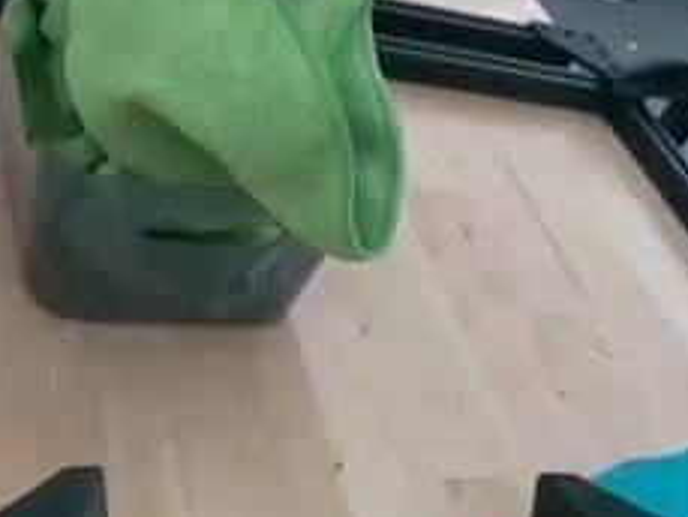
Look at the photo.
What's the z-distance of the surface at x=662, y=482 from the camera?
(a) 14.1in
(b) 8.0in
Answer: (a)
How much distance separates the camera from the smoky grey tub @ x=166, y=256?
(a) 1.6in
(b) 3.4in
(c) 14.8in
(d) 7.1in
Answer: (c)
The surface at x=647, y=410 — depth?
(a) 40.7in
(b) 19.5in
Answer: (b)
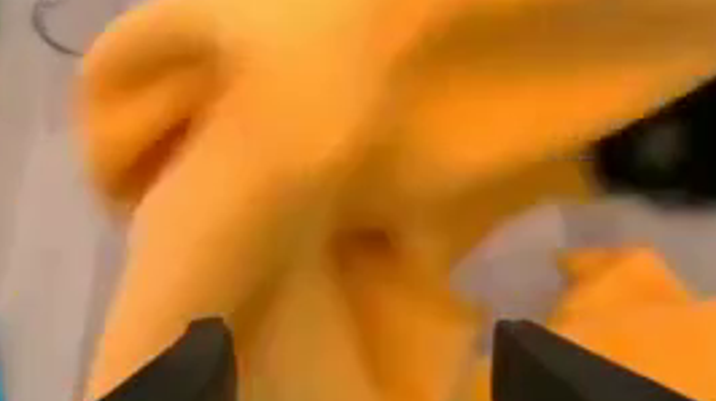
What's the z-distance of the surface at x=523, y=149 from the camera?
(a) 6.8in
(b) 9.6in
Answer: (a)
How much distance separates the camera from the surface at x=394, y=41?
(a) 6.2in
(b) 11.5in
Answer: (a)
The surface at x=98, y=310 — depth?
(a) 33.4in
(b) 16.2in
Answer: (b)
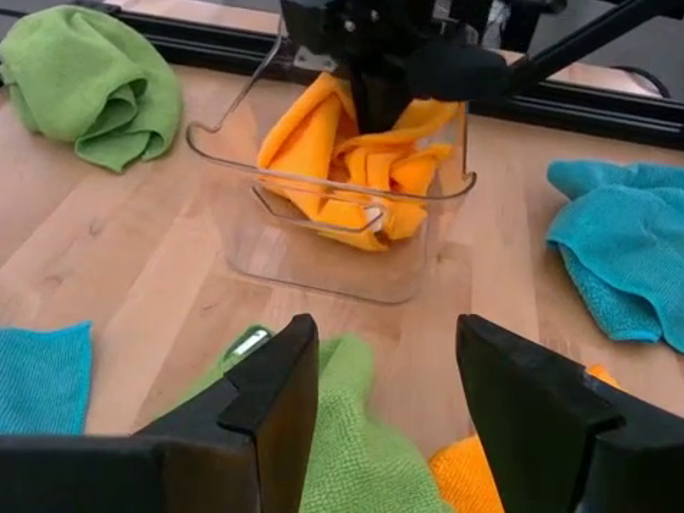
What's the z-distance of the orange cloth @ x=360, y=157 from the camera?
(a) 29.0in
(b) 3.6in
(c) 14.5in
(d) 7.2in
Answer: (c)
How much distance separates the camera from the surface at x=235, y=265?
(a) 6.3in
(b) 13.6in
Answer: (b)
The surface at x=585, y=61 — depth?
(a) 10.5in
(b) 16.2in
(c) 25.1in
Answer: (c)
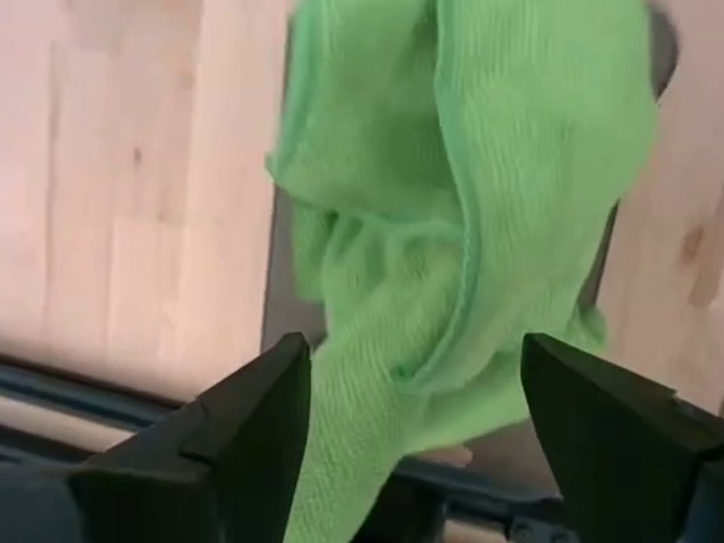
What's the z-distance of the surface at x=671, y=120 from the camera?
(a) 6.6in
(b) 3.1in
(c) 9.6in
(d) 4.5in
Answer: (c)
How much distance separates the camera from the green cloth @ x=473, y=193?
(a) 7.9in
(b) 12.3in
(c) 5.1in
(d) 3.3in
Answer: (c)
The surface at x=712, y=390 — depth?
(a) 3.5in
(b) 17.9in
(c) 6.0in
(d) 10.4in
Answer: (d)
